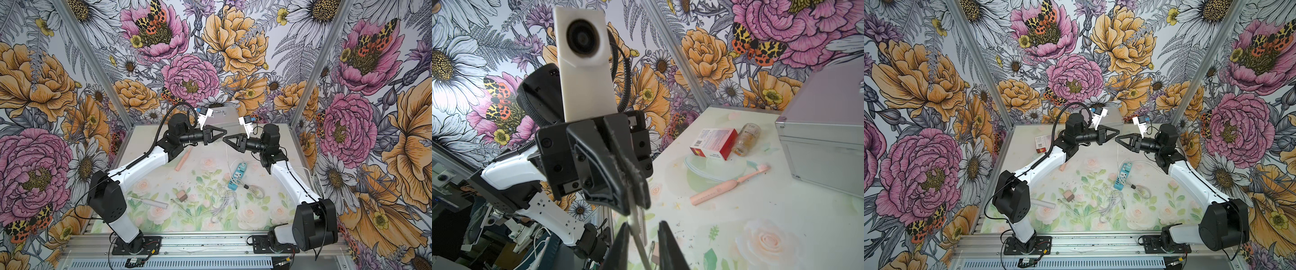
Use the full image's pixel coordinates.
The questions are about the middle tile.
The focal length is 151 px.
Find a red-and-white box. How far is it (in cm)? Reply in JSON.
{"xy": [714, 143], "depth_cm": 52.3}
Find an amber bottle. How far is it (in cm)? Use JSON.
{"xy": [746, 139], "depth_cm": 46.2}
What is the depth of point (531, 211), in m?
0.373
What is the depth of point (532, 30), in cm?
58.6
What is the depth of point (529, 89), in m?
0.181
